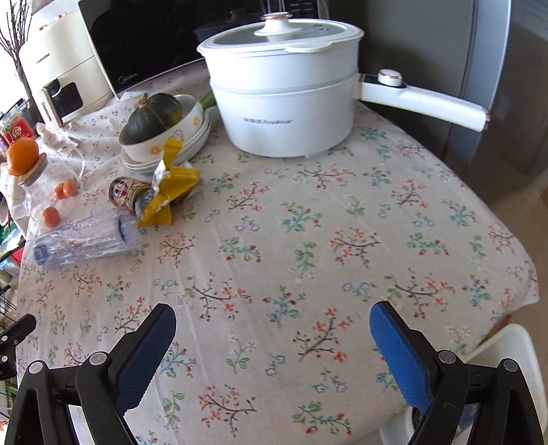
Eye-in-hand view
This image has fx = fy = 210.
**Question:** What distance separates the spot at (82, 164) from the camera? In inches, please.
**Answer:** I'd estimate 16.0 in.

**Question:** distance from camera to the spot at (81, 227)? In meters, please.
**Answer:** Maybe 0.274 m.

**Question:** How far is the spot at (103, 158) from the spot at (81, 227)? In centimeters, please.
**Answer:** The distance is about 31.9 cm.

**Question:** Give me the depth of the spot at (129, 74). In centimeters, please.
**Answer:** I'd estimate 34.7 cm.

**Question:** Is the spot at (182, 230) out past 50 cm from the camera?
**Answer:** No

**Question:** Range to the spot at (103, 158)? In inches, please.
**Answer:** About 19.2 in from the camera.

